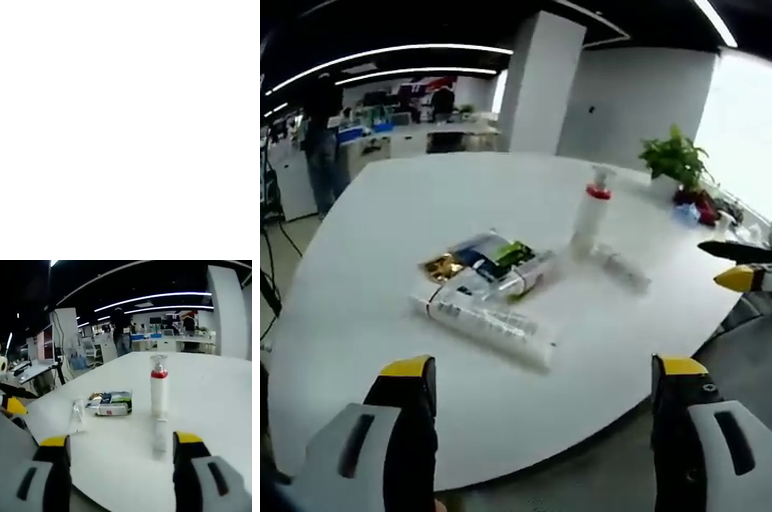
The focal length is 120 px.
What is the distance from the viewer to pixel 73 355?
390.6 centimetres

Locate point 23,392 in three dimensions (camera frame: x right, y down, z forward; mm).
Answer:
(-290, 23, 249)

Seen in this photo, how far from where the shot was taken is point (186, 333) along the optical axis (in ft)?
10.135

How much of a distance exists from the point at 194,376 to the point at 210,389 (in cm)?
13.3

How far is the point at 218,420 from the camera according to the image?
0.248 metres

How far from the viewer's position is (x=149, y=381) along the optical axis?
0.544 meters

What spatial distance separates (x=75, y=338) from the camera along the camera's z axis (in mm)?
3723

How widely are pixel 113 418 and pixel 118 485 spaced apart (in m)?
0.204

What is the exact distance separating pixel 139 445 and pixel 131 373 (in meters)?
0.467

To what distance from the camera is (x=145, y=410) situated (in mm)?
358

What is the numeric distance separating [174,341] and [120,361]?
64.08 inches

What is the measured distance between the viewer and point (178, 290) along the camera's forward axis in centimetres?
311.1

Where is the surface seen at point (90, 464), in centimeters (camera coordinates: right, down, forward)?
(-7.2, 16.6, 20.6)

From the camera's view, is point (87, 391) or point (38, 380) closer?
point (87, 391)

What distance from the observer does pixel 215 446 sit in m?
0.187

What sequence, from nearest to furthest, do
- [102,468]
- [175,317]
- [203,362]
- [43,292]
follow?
[102,468] → [43,292] → [203,362] → [175,317]

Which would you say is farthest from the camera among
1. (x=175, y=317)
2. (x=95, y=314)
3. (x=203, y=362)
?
(x=95, y=314)

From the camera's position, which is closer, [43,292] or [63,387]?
[43,292]

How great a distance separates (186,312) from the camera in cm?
431.1

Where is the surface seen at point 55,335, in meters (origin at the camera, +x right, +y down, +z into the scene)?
(-2.621, -1.890, 3.686)

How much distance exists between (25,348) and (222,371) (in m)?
1.984

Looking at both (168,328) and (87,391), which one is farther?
(168,328)

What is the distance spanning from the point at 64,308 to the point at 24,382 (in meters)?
4.923
